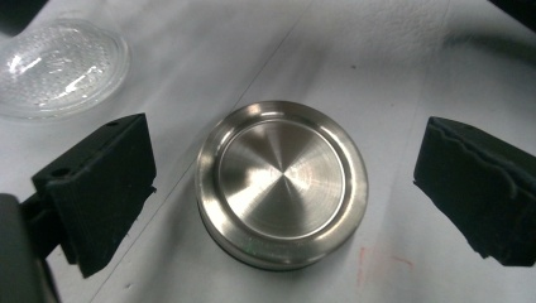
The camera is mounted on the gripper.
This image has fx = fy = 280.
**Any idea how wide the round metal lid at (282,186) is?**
about 7.0 centimetres

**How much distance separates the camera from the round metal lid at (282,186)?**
about 11.1 centimetres

